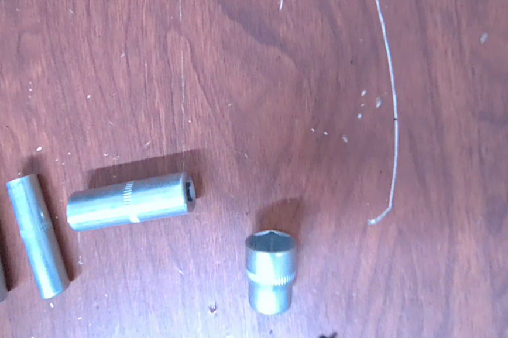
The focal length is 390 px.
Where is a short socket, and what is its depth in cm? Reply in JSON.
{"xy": [271, 247], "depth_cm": 13.4}
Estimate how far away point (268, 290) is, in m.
0.13
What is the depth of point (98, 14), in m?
0.15
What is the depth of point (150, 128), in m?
0.15
